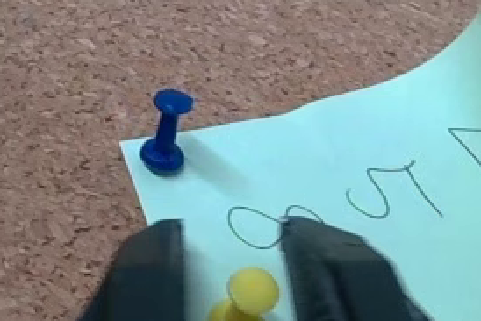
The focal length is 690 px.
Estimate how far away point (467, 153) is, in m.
0.125
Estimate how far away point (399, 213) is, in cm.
11.5
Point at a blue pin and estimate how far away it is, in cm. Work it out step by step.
Location: (165, 132)
Edge pixels: (157, 174), (178, 89)
Apparent span = √((178 − 157)² + (174 − 89)²) = 88 px
True span ≈ 1.5 cm
Depth = focal length × true span ÷ apparent span = 690 × 1.5 ÷ 88 = 11.8 cm
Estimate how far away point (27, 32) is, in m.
0.145
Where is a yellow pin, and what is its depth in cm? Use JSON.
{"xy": [243, 309], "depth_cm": 8.9}
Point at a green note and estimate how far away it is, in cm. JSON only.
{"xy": [387, 221], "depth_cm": 11.3}
